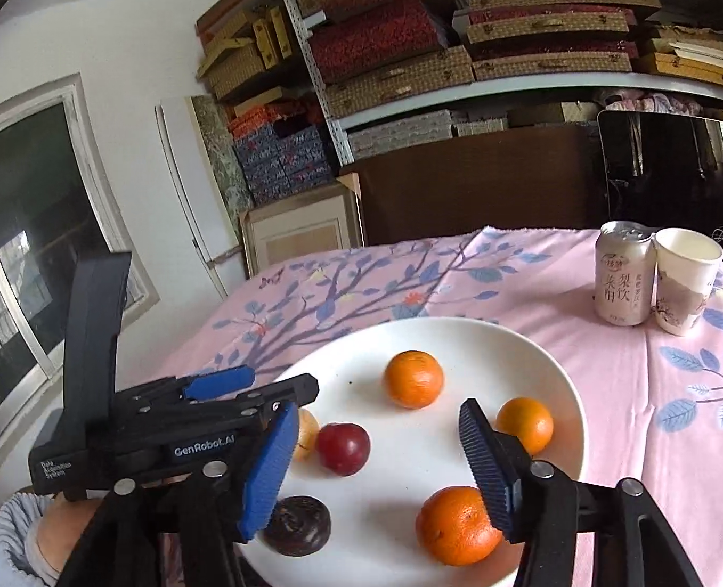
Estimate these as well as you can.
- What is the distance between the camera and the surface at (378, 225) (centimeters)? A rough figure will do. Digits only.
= 122
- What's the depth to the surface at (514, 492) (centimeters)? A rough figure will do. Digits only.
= 6
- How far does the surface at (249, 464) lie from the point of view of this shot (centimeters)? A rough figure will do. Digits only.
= 8
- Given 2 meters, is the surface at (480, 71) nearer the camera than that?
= yes
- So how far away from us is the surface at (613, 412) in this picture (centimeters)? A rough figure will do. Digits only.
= 17
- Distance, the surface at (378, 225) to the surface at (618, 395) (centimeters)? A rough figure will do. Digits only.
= 109
